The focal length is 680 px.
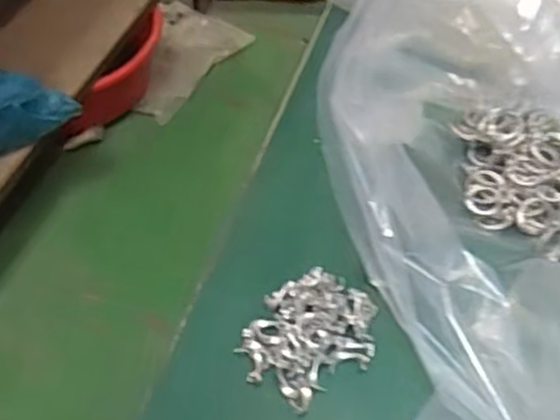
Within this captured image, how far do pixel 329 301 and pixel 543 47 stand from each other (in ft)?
0.586

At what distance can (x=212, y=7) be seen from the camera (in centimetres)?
170.9

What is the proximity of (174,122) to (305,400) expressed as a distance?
122.1cm

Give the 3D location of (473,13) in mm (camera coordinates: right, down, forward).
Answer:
(131, -133, 471)

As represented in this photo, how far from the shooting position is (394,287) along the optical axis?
34.2 centimetres

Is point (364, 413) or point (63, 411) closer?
point (364, 413)

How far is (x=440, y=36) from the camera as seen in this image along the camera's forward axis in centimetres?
49.1

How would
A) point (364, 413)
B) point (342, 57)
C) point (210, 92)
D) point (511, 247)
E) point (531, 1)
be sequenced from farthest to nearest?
point (210, 92) → point (511, 247) → point (364, 413) → point (342, 57) → point (531, 1)

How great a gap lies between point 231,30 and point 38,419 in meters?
1.000

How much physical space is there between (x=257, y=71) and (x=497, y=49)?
1159mm

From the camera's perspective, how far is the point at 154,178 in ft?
4.640

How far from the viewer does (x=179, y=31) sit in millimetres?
1647

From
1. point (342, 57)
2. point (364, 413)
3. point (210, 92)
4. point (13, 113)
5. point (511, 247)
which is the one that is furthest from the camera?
point (210, 92)

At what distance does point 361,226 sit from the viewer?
341mm

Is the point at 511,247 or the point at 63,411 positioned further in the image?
the point at 63,411

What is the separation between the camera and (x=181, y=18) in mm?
1662

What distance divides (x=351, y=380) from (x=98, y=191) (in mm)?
1087

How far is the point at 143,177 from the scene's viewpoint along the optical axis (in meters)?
1.413

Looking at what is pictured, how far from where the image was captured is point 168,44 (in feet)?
5.400

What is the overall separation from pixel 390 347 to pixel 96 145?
3.746ft

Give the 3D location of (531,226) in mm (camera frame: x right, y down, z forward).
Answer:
(150, 10, 416)

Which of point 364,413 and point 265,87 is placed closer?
point 364,413

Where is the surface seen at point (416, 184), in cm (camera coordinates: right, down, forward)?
(6.9, -1.3, 35.1)
